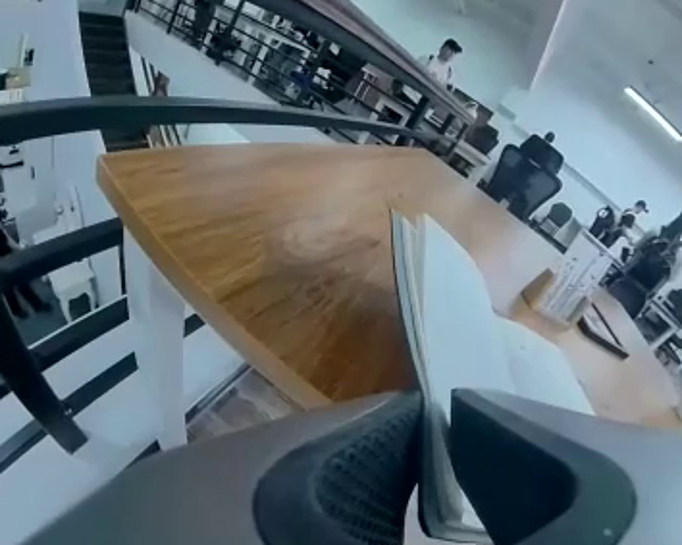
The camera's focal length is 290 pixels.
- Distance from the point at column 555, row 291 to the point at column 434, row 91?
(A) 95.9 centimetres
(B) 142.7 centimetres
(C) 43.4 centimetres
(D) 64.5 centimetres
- A
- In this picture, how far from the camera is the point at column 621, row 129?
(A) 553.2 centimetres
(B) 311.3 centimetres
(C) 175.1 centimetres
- B
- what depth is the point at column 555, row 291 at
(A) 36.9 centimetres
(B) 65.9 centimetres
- A
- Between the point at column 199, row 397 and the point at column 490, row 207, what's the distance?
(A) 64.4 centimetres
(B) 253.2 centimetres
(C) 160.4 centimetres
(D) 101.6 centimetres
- D
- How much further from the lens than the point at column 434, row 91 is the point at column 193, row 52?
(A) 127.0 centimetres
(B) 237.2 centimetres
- B
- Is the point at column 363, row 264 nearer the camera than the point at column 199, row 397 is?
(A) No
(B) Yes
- B
